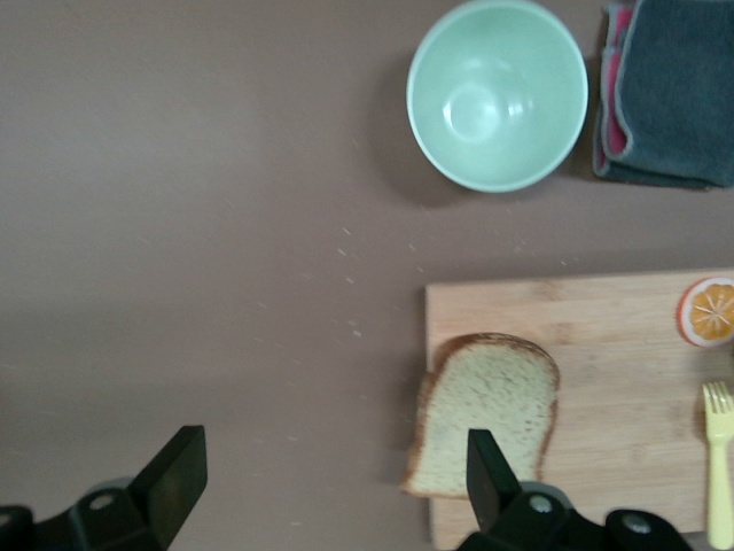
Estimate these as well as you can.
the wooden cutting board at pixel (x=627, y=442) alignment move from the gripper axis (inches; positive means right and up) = [+9.2, -4.2]
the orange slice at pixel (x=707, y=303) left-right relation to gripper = right
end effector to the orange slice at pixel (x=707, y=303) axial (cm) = 19.2
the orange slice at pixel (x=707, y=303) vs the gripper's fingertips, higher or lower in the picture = higher
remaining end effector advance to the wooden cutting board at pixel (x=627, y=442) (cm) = 20.1
